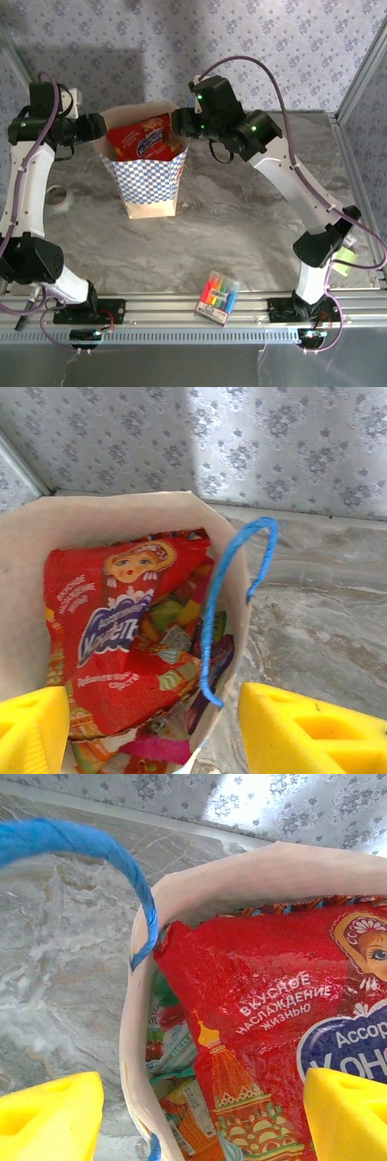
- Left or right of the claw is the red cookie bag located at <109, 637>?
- left
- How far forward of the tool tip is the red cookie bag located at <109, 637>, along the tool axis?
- about 0.144 m
